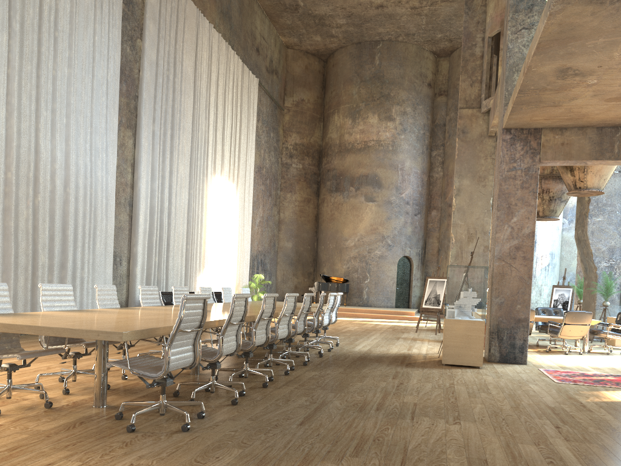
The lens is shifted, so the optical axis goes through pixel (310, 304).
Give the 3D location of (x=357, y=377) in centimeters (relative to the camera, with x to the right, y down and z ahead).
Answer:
(60, 91, 676)

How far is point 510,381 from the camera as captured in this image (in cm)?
696

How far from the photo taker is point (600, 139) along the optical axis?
8413mm

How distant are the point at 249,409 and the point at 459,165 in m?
12.9

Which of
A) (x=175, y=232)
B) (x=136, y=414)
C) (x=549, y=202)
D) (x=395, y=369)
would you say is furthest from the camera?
(x=549, y=202)

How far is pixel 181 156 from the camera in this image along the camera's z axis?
1440 cm

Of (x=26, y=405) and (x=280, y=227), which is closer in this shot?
(x=26, y=405)

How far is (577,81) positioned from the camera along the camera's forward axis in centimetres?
668

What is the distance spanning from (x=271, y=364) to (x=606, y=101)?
19.0 ft

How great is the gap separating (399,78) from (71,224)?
1685cm

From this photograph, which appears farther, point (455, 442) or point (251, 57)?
point (251, 57)

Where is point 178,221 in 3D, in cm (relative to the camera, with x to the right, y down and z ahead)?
(-357, -226, 1443)

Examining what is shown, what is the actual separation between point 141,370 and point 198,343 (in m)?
0.55

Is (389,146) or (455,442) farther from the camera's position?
(389,146)

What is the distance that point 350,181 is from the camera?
22949mm

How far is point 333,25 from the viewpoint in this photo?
21.3 meters

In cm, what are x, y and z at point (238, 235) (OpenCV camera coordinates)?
(-253, -246, 1876)

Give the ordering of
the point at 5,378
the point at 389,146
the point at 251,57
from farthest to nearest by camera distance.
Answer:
1. the point at 389,146
2. the point at 251,57
3. the point at 5,378

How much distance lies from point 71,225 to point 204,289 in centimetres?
352

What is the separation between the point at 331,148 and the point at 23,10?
1605 centimetres

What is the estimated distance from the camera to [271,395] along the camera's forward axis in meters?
5.37

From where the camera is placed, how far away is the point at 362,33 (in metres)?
21.9

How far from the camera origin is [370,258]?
2274 cm
